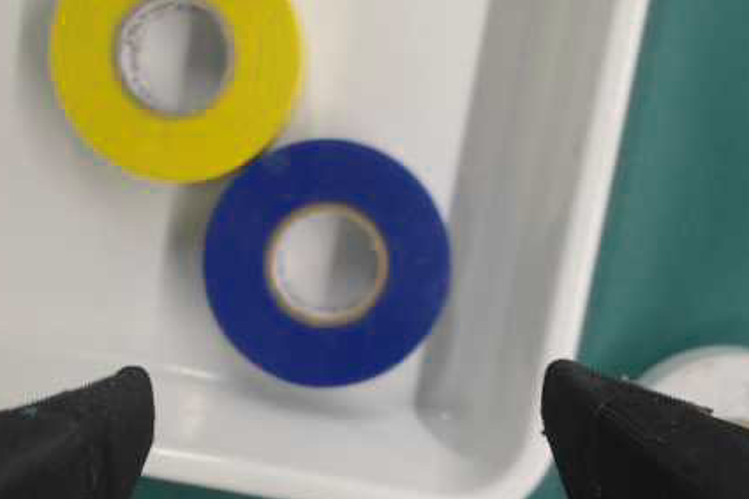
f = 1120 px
> Compared to 1.3 inches, is the blue tape roll at (314, 173) wider? True or false?
true
> what is distance of the blue tape roll at (314, 173) to the camera
Roughly is fine. Tell me briefly.
Close to 13 inches.
